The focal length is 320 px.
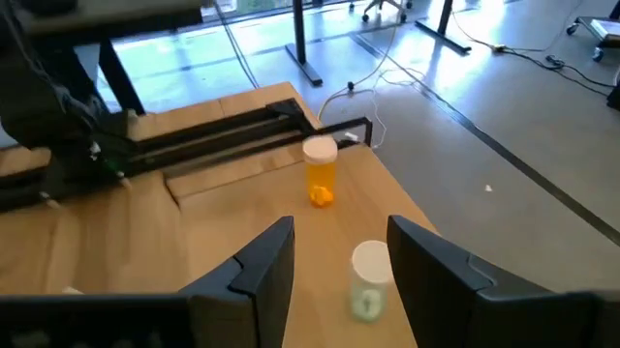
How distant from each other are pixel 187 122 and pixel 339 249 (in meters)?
0.502

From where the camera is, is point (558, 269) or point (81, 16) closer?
point (81, 16)

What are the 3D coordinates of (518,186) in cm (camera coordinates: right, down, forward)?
(102.6, 5.8, 158.2)

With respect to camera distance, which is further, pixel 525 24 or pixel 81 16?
pixel 525 24

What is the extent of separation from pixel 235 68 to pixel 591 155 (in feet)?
8.168

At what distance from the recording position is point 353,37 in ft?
9.645

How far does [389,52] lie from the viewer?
269.7cm

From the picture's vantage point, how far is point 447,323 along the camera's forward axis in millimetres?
69

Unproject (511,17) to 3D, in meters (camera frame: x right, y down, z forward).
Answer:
(1.963, -1.587, 3.138)

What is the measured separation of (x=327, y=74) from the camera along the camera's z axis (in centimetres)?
246.8

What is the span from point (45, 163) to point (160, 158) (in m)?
0.208

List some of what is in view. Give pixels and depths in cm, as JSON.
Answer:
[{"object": "pale green bottle", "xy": [368, 281], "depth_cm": 16.6}, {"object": "orange bottle", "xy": [320, 174], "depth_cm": 25.3}]

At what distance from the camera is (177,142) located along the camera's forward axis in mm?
571

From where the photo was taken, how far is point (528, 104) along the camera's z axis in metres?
2.084

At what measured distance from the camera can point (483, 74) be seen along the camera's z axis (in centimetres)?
238.3

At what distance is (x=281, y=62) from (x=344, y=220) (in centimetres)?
258.9

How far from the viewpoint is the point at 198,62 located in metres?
2.708

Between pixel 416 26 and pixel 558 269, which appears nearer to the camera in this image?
pixel 558 269
